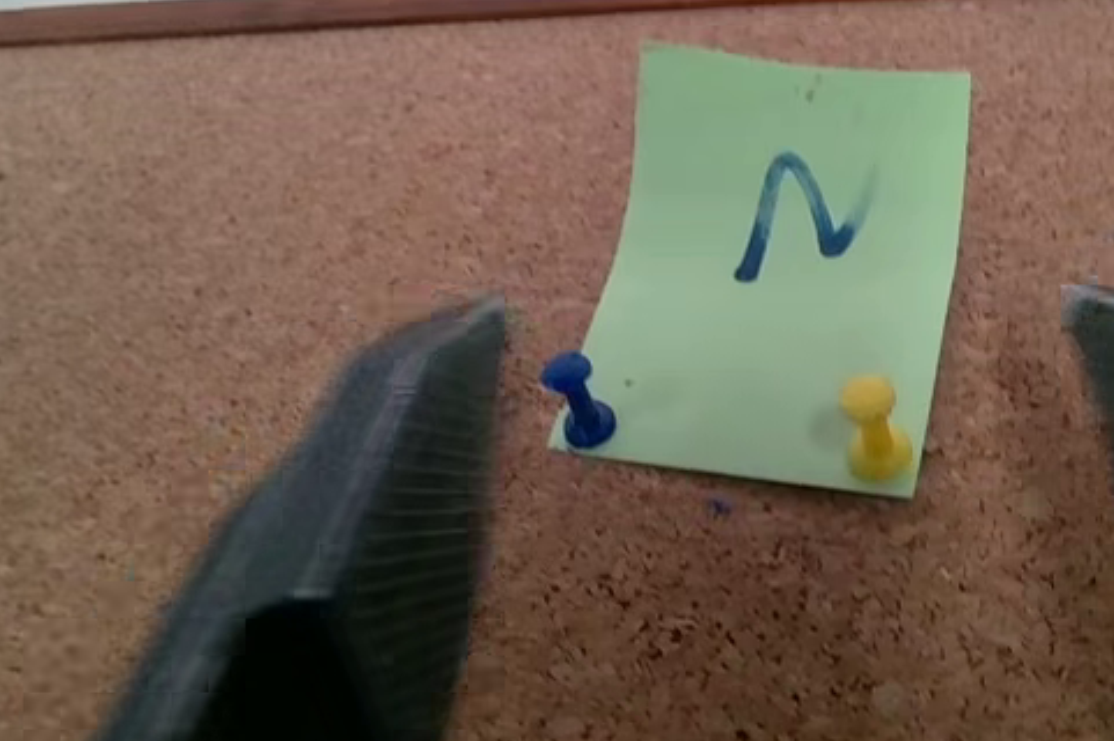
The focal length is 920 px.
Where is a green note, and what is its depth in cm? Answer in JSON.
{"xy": [723, 343], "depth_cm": 13.3}
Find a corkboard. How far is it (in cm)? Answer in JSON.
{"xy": [188, 221], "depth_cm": 17.7}
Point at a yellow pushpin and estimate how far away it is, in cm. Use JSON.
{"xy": [878, 448], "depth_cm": 11.1}
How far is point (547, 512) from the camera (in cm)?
11.9
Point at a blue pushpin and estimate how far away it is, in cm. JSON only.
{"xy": [589, 417], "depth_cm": 12.2}
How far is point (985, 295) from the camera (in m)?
0.13
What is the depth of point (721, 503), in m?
0.12
